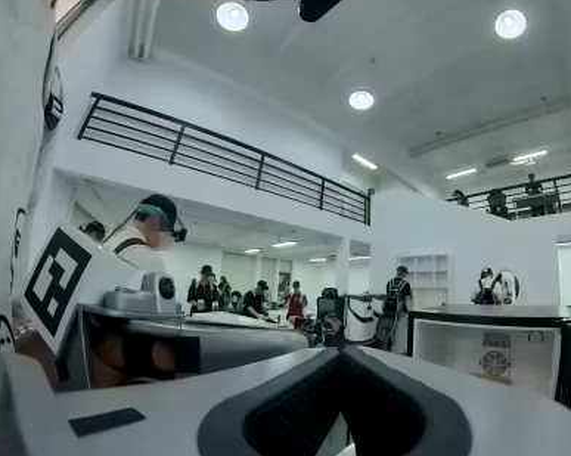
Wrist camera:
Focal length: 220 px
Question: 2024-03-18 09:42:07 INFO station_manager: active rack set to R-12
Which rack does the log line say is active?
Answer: The log line says the active rack is R-12.

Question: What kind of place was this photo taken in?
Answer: A large indoor workspace with a balcony

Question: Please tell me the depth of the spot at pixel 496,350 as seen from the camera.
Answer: 0.43 meters

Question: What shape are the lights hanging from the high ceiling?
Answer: The lights hanging from the high ceiling are round.

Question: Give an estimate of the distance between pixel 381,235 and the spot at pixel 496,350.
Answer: 4.85 meters

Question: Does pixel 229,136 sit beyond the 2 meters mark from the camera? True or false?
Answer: true

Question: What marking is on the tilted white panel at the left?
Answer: It has a bold black and white square marker pattern, like a printed tracking tag.

